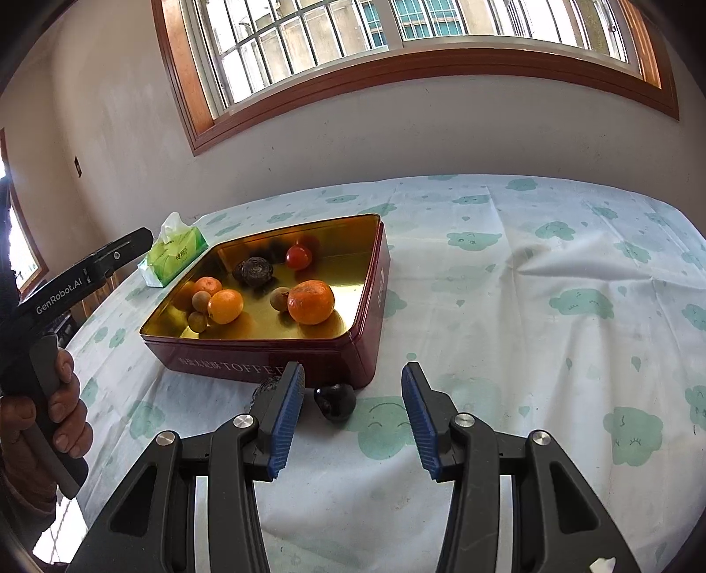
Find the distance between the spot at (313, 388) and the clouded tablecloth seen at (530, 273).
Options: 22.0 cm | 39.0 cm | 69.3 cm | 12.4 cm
22.0 cm
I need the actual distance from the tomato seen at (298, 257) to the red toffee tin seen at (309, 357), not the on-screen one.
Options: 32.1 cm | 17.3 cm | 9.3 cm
17.3 cm
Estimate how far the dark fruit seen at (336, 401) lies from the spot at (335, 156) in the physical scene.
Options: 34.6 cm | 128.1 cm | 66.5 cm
66.5 cm
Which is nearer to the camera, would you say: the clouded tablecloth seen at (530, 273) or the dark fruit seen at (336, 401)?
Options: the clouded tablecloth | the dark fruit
the dark fruit
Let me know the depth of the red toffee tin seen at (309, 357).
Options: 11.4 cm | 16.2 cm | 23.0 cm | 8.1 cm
16.2 cm
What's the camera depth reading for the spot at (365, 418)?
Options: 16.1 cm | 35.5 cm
16.1 cm
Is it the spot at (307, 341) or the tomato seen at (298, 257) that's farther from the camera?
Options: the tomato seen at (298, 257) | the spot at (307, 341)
the tomato seen at (298, 257)
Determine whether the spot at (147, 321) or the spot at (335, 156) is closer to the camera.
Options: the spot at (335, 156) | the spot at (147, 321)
the spot at (147, 321)
